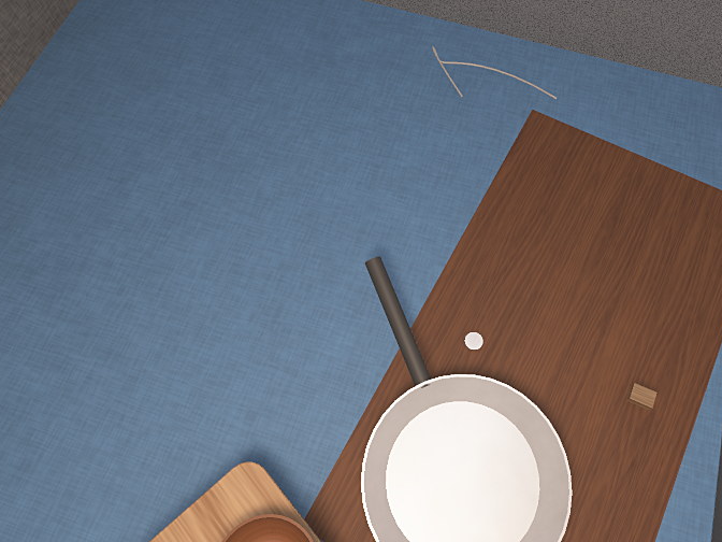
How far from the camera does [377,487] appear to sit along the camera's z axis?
2.102 ft

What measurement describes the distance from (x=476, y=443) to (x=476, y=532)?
3.94 inches

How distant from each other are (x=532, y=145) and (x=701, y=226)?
27.0 cm

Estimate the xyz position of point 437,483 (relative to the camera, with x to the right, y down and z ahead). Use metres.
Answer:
(0.094, 0.256, 0.652)

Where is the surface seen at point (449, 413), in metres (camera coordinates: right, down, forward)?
(0.113, 0.180, 0.681)

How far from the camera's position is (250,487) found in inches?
23.91

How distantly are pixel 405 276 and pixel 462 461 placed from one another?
254 millimetres

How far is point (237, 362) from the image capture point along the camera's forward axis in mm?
731

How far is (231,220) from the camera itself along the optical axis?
2.656 feet

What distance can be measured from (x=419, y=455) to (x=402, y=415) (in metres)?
0.05

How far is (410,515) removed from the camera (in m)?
0.64

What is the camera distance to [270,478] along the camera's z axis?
0.61m

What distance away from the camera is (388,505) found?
645mm

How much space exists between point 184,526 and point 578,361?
1.664 ft

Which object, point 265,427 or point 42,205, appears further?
point 42,205

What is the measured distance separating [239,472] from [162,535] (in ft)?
0.32

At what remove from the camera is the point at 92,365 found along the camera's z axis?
0.74 meters

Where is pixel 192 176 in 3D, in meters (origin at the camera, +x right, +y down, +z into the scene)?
(-0.251, -0.142, 0.842)

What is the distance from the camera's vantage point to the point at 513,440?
0.66 metres
